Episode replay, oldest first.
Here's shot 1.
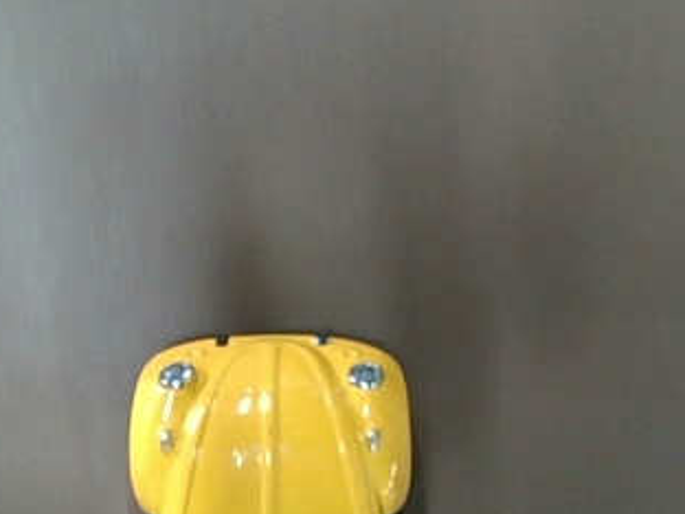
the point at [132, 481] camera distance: 14.2 centimeters
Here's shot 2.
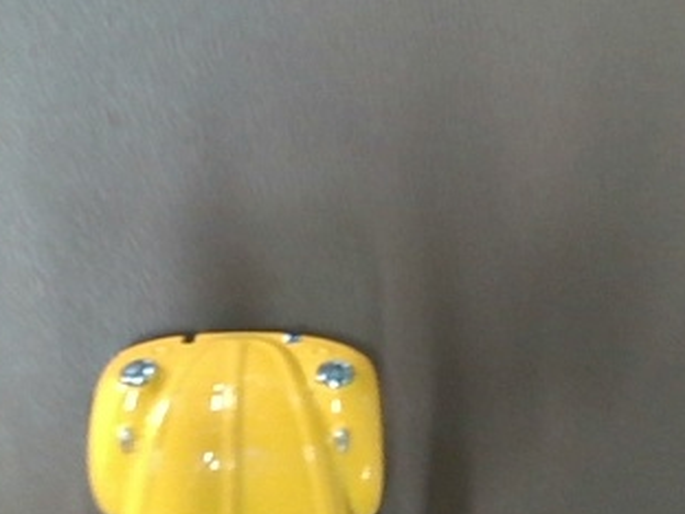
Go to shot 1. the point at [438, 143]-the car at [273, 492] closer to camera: The car at [273, 492]
